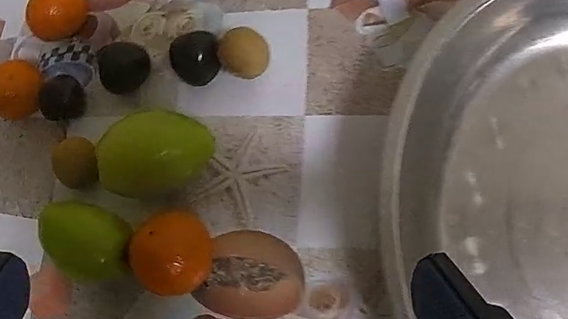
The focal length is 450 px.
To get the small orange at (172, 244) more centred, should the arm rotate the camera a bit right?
No
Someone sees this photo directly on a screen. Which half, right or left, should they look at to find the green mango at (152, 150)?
Left
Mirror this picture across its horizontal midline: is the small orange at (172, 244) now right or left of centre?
Left
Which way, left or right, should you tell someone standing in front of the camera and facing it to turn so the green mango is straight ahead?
Right
